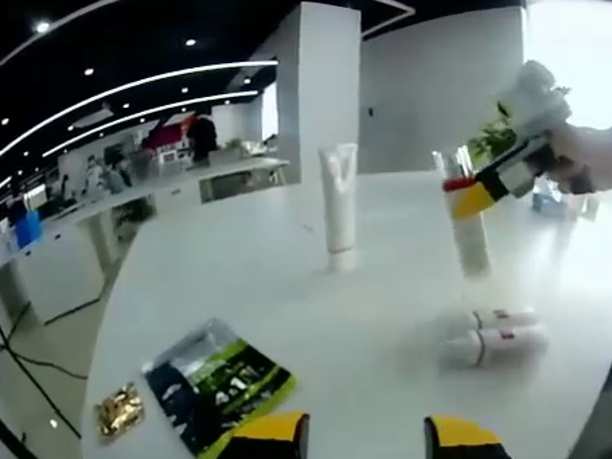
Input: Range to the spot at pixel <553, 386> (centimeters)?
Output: In camera coordinates, the spot at pixel <553, 386> has a depth of 16cm.
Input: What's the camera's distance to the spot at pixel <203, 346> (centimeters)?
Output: Measured from the camera, the spot at pixel <203, 346> is 29cm away.
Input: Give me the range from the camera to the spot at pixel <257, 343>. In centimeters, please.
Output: The estimated depth of the spot at pixel <257, 343> from the camera is 29cm.
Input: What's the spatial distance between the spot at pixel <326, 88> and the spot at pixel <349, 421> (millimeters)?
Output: Measured in 3D, the distance from the spot at pixel <326, 88> to the spot at pixel <349, 421> is 2832mm.
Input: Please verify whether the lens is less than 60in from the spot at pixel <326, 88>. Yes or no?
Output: no
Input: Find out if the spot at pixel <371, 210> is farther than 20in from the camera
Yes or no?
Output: yes
